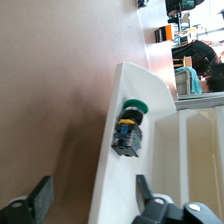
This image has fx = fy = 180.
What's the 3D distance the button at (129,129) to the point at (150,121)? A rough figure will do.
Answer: around 175 millimeters
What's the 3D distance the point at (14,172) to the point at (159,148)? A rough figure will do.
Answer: around 295 millimeters
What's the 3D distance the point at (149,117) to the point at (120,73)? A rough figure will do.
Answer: around 158 millimeters
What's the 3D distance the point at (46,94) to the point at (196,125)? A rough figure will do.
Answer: around 327 millimeters
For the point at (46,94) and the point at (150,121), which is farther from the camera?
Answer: the point at (150,121)
